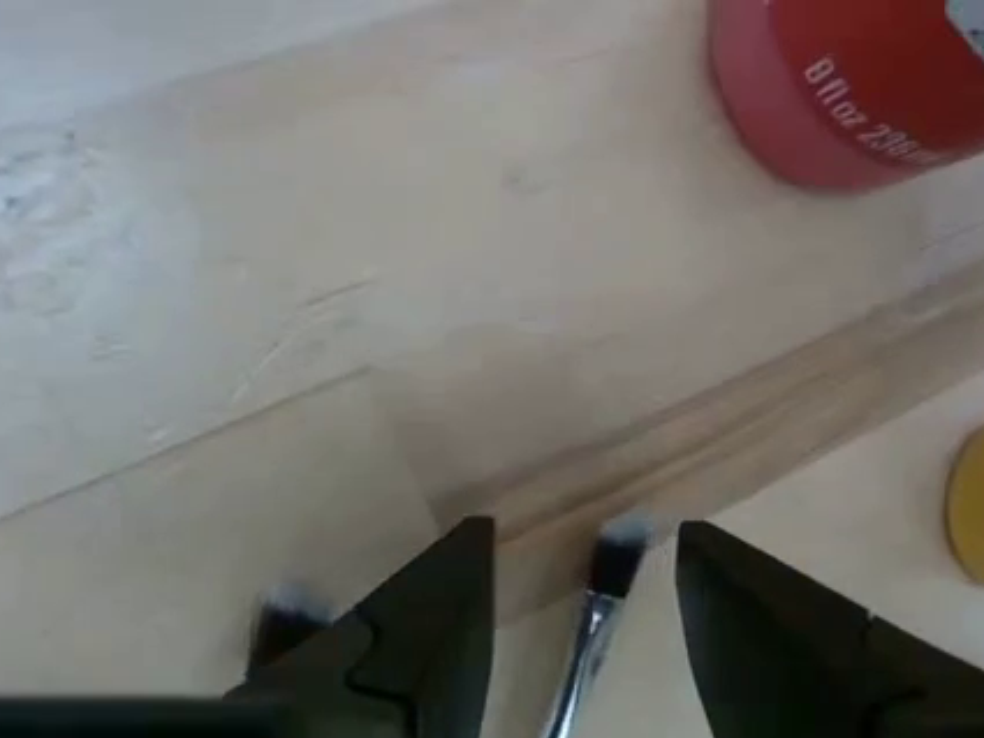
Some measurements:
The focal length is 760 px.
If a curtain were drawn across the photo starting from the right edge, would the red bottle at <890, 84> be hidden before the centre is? yes
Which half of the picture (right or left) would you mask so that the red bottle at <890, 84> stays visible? left
